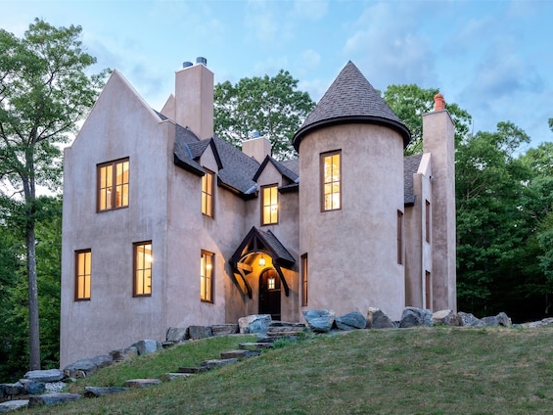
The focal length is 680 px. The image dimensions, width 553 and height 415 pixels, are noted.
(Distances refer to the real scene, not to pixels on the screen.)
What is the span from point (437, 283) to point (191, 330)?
1095 centimetres

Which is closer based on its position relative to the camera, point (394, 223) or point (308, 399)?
point (308, 399)

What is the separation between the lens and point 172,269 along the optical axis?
2103 cm

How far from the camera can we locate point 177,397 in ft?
40.6

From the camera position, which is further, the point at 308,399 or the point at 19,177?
the point at 19,177

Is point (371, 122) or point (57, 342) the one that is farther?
point (57, 342)

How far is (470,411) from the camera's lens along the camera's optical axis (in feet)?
33.6

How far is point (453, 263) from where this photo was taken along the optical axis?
2721 cm

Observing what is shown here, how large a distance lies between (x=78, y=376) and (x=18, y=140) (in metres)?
17.9

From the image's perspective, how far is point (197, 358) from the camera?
54.5 ft

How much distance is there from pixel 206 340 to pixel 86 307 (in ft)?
18.9

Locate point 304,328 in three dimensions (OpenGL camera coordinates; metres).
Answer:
(0.75, -3.19, -17.94)

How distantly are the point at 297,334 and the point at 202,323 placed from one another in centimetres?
581

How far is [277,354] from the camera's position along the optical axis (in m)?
15.1

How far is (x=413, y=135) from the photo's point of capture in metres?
42.4

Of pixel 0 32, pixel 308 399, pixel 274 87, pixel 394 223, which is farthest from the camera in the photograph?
pixel 274 87

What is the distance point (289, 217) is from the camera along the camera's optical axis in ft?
80.7

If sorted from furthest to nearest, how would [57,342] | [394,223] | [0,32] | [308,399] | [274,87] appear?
1. [274,87]
2. [57,342]
3. [0,32]
4. [394,223]
5. [308,399]

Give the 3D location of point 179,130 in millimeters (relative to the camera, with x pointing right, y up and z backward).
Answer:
(-3497, 2773, -24405)

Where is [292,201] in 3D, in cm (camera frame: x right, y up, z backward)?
(57, 23, -2475)

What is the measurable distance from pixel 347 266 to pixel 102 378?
8.30 metres

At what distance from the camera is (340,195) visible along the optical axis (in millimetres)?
21716

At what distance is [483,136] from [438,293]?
52.5 ft
